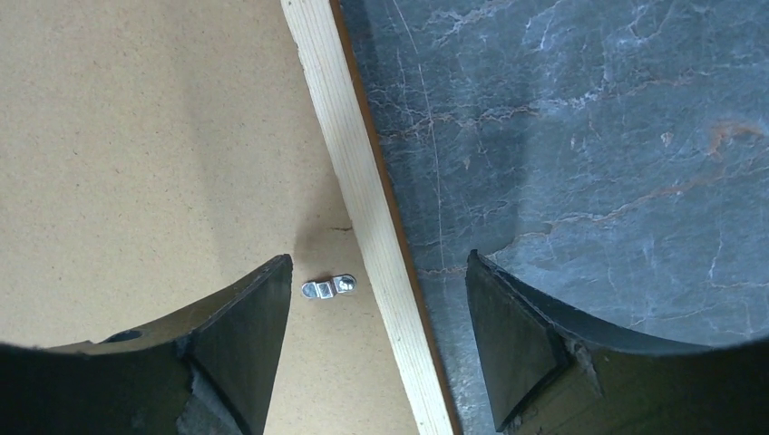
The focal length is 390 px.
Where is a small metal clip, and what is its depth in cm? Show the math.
Pixel: (316, 290)
Endpoints: (302, 293), (355, 282)
Size in the image = sqrt((355 - 302)**2 + (293 - 282)**2) = 54 px
Actual size ~ 2.4 cm
Depth = focal length * actual size / size in the image = 390 * 2.4 / 54 = 17.3 cm
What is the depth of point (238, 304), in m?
0.094
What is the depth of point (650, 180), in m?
0.148
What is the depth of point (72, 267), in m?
0.176
